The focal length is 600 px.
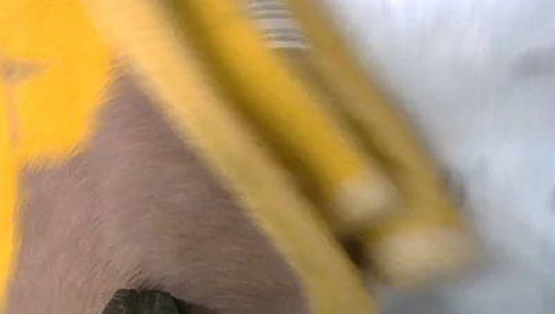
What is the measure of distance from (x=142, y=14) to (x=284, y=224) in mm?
50

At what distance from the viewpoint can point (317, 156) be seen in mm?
113

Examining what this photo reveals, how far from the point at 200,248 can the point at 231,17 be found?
1.85 inches

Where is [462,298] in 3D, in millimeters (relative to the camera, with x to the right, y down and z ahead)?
(34, 26, 117)

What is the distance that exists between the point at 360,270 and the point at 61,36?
3.50 inches

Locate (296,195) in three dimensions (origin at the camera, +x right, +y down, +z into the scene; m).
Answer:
(0.003, 0.007, 0.113)

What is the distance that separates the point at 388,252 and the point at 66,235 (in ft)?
0.272

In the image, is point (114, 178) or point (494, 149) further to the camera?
point (114, 178)

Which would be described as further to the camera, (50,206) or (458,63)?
(50,206)

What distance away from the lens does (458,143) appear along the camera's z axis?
4.52 inches

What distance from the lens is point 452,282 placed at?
11.7 centimetres

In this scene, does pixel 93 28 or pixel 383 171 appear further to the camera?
pixel 93 28

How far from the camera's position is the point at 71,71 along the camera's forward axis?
143 mm

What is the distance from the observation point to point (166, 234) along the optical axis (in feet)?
0.427

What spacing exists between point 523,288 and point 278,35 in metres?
0.063

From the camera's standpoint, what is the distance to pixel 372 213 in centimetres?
11.1

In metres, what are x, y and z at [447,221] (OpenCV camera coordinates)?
(0.029, 0.012, 0.113)

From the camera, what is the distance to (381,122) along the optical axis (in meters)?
0.115

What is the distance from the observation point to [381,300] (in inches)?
4.88

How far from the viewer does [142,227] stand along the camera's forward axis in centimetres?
13.3

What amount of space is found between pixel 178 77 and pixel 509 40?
0.057 m
